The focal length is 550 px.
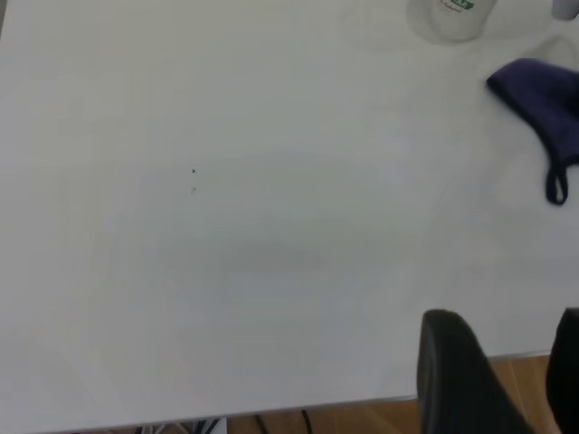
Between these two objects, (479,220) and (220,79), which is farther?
(220,79)

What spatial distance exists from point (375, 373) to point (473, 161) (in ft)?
0.766

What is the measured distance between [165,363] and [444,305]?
24.7 cm

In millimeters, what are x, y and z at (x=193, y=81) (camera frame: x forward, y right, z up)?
(606, -112, 155)

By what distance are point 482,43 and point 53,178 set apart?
0.476 meters

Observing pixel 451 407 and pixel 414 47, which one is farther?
pixel 414 47

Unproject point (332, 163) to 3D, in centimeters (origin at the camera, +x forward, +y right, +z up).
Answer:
(55.6, 3.7, 6.1)

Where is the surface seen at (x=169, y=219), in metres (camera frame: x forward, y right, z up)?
(0.534, -0.121, 0.004)

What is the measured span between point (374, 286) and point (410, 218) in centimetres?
7.8

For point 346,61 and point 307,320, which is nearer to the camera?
point 307,320

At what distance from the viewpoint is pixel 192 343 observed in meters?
0.481

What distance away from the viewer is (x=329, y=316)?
0.488 meters

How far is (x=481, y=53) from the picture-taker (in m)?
0.610

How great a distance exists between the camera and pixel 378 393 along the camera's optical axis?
459 millimetres

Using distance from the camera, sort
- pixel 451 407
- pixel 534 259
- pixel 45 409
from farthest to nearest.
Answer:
1. pixel 534 259
2. pixel 45 409
3. pixel 451 407

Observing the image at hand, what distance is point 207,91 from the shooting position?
0.599m

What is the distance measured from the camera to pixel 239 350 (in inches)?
18.79

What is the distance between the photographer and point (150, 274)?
1.673 ft

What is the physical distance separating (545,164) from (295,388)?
0.324 metres

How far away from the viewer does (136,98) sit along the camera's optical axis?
23.54 inches

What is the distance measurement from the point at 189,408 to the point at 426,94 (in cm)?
38.9

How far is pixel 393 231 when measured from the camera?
521 millimetres

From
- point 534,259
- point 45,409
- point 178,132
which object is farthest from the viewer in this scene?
point 178,132
